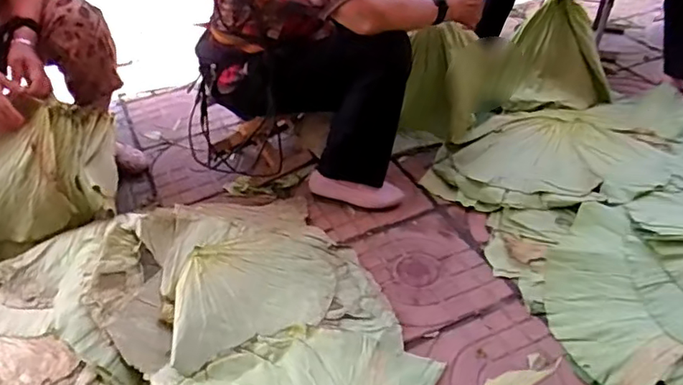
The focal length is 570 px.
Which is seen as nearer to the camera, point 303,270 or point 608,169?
point 303,270

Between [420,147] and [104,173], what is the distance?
2.688ft

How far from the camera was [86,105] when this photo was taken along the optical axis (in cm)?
139.9

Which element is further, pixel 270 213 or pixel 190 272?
pixel 270 213

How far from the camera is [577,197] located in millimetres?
1289

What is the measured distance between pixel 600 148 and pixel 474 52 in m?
0.413

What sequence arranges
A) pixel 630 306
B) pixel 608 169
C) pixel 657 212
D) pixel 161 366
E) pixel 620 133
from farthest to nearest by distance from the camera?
1. pixel 620 133
2. pixel 608 169
3. pixel 657 212
4. pixel 630 306
5. pixel 161 366

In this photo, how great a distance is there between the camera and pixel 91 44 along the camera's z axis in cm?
137.0

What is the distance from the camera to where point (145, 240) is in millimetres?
1123

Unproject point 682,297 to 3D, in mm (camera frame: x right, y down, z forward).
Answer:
(633, 194, 1057)

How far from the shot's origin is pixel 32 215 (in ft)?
4.006

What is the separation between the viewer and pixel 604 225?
3.957ft

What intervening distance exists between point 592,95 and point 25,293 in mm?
1595

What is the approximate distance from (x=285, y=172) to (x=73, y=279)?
1.989 feet

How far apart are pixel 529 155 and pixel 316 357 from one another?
30.26 inches

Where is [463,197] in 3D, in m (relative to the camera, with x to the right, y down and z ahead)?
(0.303, 0.013, 1.410)

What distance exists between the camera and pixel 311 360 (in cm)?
99.2

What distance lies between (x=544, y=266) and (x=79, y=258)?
37.17 inches

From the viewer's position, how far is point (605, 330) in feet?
3.490

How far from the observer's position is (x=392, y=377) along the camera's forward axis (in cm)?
100.0

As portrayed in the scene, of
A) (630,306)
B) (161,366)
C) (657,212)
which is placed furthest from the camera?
(657,212)

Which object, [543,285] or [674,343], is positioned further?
[543,285]

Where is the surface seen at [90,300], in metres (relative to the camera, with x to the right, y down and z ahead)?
(-0.454, 0.195, 1.029)
